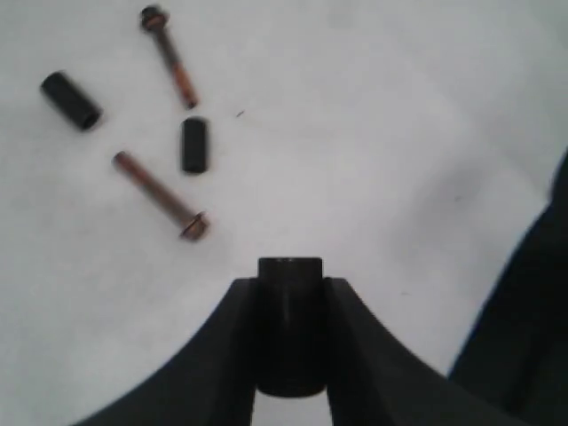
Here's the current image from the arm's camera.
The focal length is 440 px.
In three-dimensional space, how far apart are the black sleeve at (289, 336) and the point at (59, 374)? Around 8.4 inches.
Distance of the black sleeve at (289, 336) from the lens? It's about 4.1 inches away.
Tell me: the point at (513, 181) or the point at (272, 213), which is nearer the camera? The point at (272, 213) is closer.
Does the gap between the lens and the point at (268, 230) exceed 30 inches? No
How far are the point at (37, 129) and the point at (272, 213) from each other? Close to 7.0 inches.
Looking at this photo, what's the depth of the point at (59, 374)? That's 10.1 inches.
